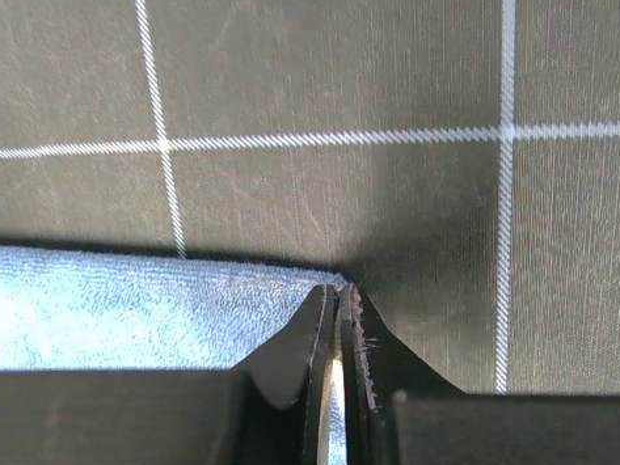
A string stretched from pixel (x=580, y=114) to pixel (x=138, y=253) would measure 14.6 cm.
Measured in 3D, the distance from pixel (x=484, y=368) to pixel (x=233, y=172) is 9.5 cm.
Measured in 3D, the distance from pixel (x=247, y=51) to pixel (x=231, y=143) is 2.7 cm.
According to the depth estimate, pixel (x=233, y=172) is 15.9 cm from the camera.
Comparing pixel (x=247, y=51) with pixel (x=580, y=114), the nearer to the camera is pixel (x=580, y=114).
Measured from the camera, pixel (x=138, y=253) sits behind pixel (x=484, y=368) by 4.0 cm.
